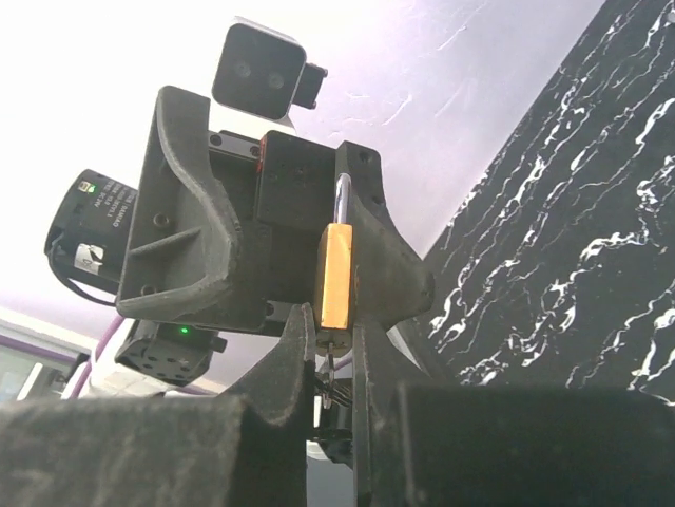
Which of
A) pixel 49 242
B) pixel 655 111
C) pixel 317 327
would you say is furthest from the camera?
pixel 655 111

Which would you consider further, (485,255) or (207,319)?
(485,255)

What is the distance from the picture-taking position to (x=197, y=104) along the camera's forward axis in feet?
0.67

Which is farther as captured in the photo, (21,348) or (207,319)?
(21,348)

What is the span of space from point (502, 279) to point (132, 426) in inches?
21.58

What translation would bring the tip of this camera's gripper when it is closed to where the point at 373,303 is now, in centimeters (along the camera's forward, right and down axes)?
(1.7, 1.8, -0.1)

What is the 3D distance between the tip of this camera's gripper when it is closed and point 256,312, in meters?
0.06

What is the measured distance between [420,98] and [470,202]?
0.556 ft

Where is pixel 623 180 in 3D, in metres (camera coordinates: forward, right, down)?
(0.454, 0.289, -0.074)

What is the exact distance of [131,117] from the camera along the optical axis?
60.2 centimetres

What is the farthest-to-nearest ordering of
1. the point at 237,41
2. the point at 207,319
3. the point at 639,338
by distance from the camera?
1. the point at 639,338
2. the point at 237,41
3. the point at 207,319

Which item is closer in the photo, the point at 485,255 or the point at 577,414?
the point at 577,414

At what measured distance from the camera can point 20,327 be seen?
2.161 ft

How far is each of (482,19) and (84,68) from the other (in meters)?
0.53

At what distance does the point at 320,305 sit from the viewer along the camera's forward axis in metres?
0.13

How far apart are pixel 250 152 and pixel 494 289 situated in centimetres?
40.2

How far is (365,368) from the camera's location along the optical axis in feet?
0.30

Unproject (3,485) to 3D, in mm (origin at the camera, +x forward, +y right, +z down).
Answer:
(30, -22, 15)

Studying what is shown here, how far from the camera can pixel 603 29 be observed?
1.907ft

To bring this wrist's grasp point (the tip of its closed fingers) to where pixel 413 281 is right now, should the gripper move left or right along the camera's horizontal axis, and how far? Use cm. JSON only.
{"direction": "right", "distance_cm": 3.2}

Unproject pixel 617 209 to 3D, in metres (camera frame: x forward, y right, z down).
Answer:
(0.446, 0.278, -0.043)

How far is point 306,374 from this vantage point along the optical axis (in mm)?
89

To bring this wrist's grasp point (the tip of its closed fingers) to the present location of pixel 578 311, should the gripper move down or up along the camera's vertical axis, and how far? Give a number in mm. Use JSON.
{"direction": "down", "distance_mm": 36}

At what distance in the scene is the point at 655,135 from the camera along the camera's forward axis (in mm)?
445

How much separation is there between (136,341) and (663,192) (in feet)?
1.52

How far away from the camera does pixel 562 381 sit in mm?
414

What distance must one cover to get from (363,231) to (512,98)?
1.992 ft
